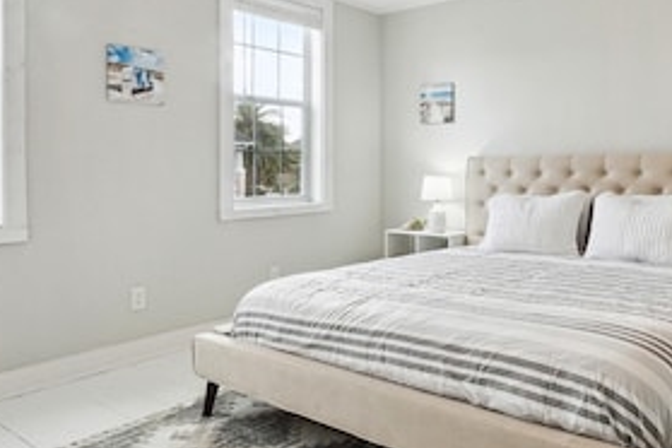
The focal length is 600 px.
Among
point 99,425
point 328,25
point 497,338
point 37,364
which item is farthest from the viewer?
point 328,25

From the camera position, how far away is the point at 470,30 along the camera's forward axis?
433cm

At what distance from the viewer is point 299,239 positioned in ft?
15.0

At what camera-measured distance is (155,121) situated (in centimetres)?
375

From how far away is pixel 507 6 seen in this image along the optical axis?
4.09m

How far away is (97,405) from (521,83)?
10.3 feet

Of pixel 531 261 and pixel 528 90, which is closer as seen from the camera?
pixel 531 261

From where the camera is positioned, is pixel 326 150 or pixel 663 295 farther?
pixel 326 150

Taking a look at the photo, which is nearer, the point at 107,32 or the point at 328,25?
the point at 107,32

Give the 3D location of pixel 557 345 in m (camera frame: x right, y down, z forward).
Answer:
(0.66, 0.35, 1.74)

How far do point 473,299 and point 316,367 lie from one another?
63 centimetres

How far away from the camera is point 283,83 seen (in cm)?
444

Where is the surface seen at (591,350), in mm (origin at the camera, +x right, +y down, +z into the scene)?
(738, 356, 1671)

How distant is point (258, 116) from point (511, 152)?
1811 mm

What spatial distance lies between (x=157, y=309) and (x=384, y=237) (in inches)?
77.8

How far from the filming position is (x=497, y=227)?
3598 millimetres

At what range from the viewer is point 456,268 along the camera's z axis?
2951 mm

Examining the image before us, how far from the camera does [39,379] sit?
135 inches

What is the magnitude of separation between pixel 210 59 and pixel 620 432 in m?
3.24

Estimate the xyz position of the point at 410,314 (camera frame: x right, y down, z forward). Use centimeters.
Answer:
(29, 31, 218)

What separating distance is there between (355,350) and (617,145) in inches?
94.4

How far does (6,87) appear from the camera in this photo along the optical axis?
10.5 ft

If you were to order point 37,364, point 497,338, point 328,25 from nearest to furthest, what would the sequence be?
point 497,338
point 37,364
point 328,25
